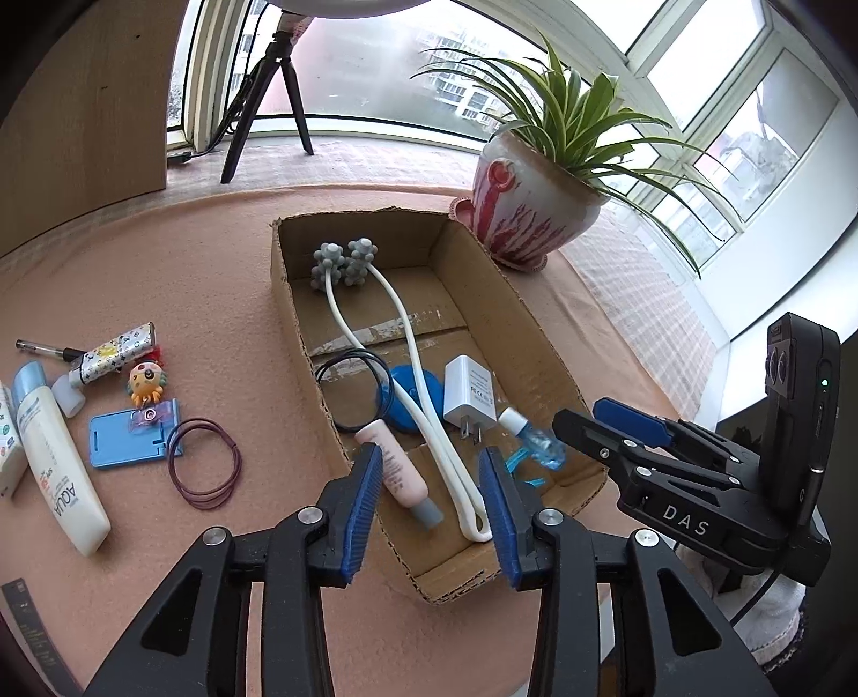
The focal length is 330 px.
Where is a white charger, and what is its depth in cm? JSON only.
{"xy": [469, 395], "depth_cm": 21.6}
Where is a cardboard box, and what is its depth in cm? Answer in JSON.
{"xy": [460, 303], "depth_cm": 30.1}
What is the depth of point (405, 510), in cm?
19.3
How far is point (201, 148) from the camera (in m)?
0.30
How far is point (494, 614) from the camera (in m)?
0.18
